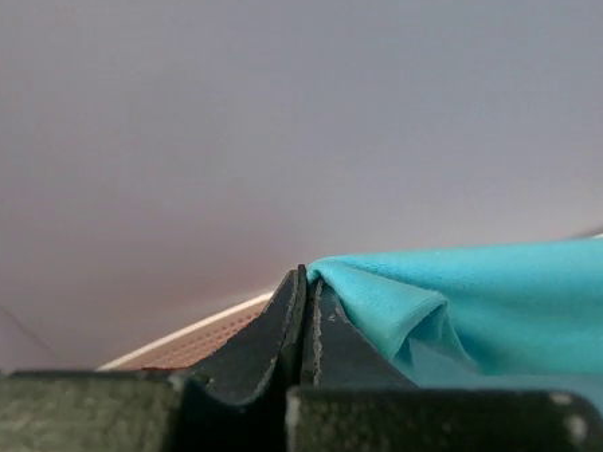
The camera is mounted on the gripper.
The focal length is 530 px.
Work out how far pixel 443,118 is from the camera's viewpoint. Answer in inches. Roughly is fine. Don't use digits.

twenty-one inches

Work out how far pixel 145,239 is from the camera's viewpoint. Answer in inches. Roughly is fine. Don't use digits.

twenty-three inches

Work out how far pixel 228,107 is from the camera's viewpoint. Answer in inches. Roughly is fine. Don't use digits.

nineteen inches

Work out how far pixel 192,44 is from the camera's viewpoint. Answer in inches. Roughly is fine. Don't use digits.

seventeen inches

Work out how far pixel 290,252 is from the camera's viewpoint. Answer in inches. Roughly is fine. Don't use digits.

twenty-six inches

